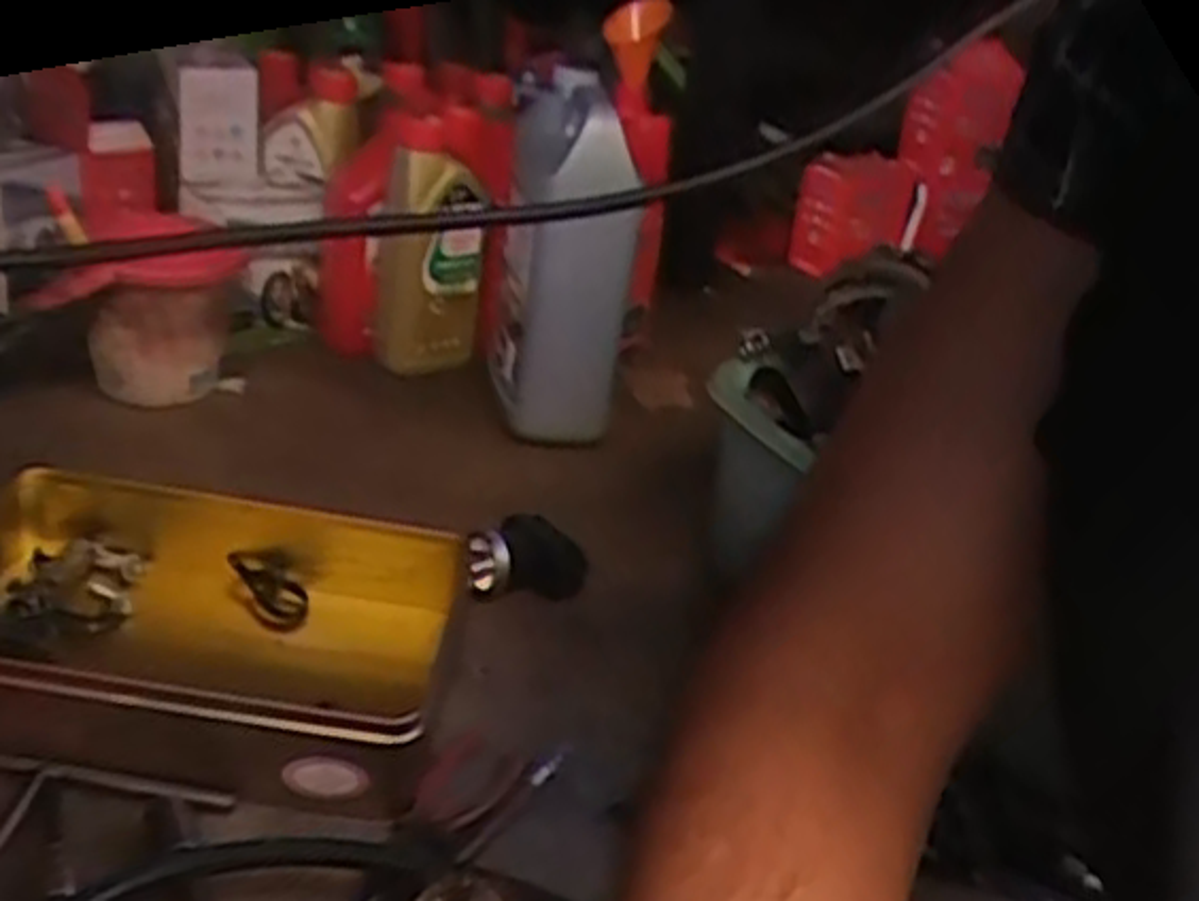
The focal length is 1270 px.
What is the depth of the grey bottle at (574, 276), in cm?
114.4
